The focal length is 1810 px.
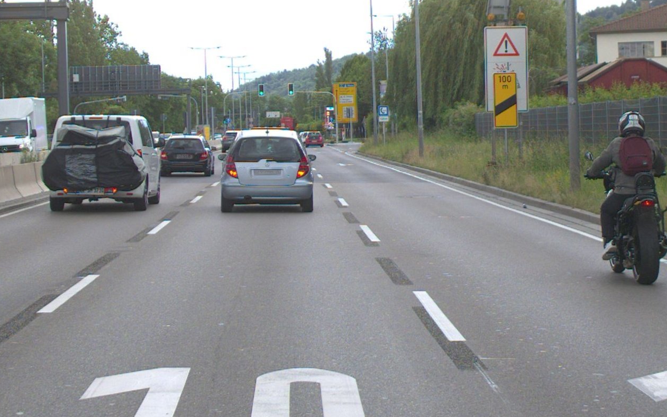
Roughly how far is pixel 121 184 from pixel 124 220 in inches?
90.1

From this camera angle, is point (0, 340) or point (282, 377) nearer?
point (282, 377)

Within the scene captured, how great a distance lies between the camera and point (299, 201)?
110 feet

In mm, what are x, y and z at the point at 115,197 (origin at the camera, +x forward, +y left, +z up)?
(33731, 4052, 199)

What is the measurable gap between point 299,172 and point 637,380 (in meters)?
22.4

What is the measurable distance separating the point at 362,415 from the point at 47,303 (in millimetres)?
6739

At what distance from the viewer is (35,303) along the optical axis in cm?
1600

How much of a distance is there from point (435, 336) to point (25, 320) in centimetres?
336

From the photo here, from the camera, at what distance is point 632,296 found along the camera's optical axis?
55.1 feet

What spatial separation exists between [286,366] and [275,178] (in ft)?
71.1

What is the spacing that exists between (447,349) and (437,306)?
117 inches

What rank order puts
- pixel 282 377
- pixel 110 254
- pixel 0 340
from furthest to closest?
pixel 110 254 > pixel 0 340 > pixel 282 377

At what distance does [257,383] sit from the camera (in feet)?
35.7

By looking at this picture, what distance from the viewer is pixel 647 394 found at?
1051 centimetres

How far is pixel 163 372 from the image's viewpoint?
11339mm

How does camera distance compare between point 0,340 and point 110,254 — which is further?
point 110,254

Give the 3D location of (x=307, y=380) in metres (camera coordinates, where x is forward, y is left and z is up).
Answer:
(11.13, 0.16, -1.04)

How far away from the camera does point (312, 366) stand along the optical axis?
1175cm

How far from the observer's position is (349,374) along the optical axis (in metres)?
11.2

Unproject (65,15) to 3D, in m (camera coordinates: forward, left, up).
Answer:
(61.91, 9.17, 6.58)

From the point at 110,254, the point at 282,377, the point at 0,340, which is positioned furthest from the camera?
the point at 110,254

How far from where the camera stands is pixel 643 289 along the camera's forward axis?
1736cm
